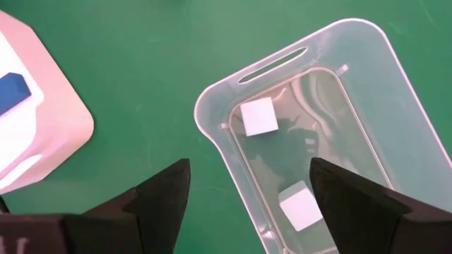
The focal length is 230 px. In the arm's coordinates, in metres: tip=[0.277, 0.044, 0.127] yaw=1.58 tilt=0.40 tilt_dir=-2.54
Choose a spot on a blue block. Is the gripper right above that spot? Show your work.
Blue block: at (15, 91)
Going straight down, the gripper lands at: (267, 141)
Offset right in the picture ~ -0.305 m
Offset up in the picture ~ 0.058 m
Picture right, in the arm's axes = (cos(yaw), sin(yaw)) = (cos(1.58), sin(1.58)) = (-0.009, 1.000)
Picture up, in the arm's axes = (-sin(yaw), cos(yaw)) = (-1.000, -0.009)
Move = offset right * picture right + offset up * picture up = -0.305 * (-0.009, 1.000) + 0.058 * (-1.000, -0.009) = (-0.055, -0.306) m
New position = tip + move = (0.277, 0.044) + (-0.055, -0.306) = (0.222, -0.262) m
Length of the move = sqrt((-0.055)**2 + (-0.306)**2) = 0.311 m
Lined up (within 0.02 m)? 0.311 >= 0.02, so no
